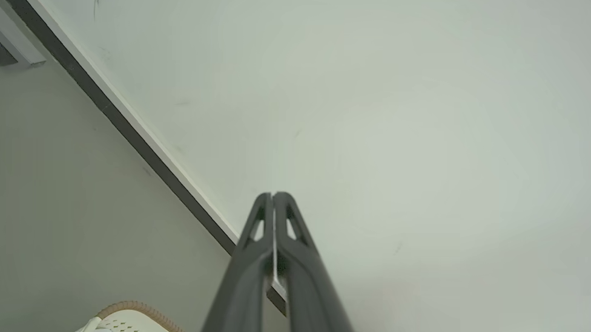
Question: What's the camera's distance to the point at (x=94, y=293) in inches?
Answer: About 18.5 inches.

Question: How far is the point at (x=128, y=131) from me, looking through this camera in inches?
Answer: About 27.6 inches.

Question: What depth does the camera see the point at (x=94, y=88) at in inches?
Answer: About 25.7 inches.

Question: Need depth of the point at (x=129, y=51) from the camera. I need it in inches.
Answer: About 24.5 inches.

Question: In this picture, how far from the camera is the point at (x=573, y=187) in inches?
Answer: About 27.8 inches.

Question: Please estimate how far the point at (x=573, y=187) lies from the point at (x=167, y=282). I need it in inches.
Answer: About 37.4 inches.

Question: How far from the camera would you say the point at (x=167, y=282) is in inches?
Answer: About 24.5 inches.

